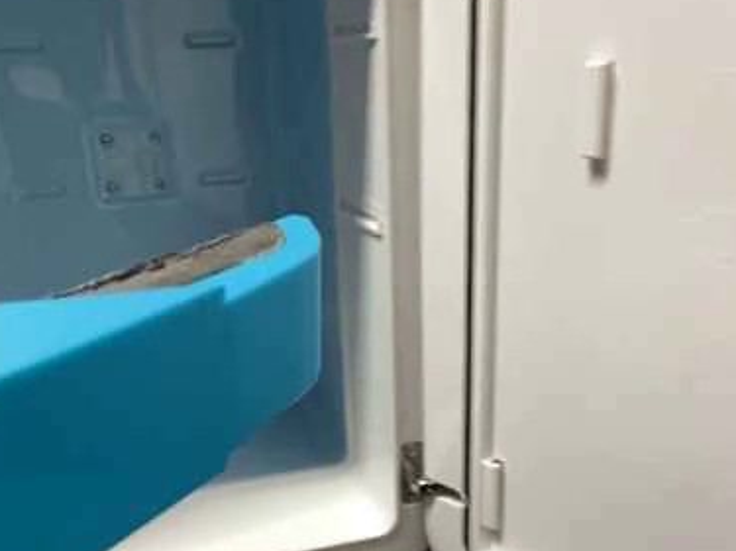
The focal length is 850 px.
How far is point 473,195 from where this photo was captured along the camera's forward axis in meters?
0.375

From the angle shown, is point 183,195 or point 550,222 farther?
point 183,195

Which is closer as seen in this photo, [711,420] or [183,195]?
[711,420]

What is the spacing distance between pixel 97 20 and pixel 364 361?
266 millimetres

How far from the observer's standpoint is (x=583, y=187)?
335 mm

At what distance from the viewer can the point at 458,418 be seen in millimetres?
396

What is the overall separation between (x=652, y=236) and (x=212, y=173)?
1.080ft

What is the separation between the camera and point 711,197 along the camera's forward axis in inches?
11.75

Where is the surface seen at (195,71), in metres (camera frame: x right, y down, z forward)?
(-0.109, -0.128, 0.551)

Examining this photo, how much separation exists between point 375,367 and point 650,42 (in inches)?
8.21

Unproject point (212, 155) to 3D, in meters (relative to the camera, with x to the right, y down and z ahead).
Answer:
(-0.102, -0.078, 0.566)

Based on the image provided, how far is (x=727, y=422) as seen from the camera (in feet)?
1.003

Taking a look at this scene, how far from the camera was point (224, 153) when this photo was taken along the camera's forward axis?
0.568 metres

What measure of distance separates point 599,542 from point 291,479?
7.87 inches

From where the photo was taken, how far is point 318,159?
1.604ft

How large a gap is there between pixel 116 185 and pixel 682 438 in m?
0.383

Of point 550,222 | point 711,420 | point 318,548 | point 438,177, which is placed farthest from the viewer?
point 318,548

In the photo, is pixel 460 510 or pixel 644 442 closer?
pixel 644 442

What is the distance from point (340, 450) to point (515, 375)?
0.552ft

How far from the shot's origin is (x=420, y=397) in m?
0.421

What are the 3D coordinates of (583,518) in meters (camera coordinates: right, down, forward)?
(0.092, 0.103, 0.359)

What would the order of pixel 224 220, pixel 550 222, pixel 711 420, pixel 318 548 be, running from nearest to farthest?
pixel 711 420
pixel 550 222
pixel 318 548
pixel 224 220

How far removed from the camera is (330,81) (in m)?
0.449
